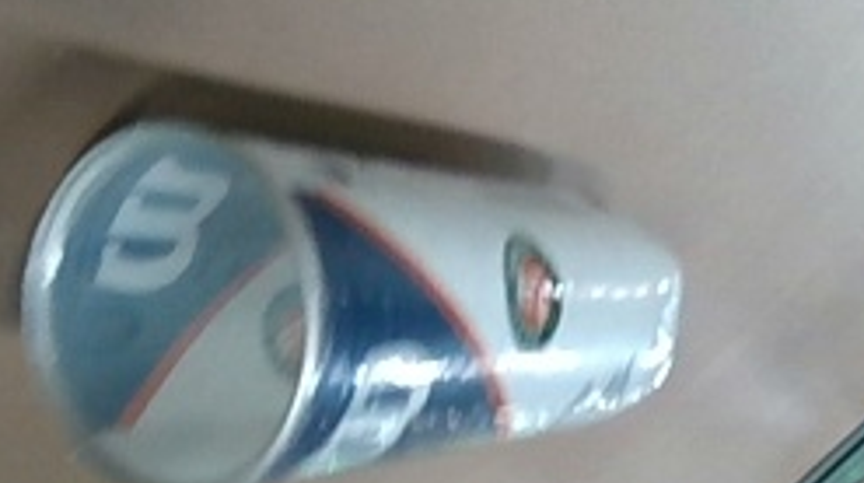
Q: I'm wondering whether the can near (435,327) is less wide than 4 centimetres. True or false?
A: False
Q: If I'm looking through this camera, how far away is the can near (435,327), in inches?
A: Maybe 12.3 inches.
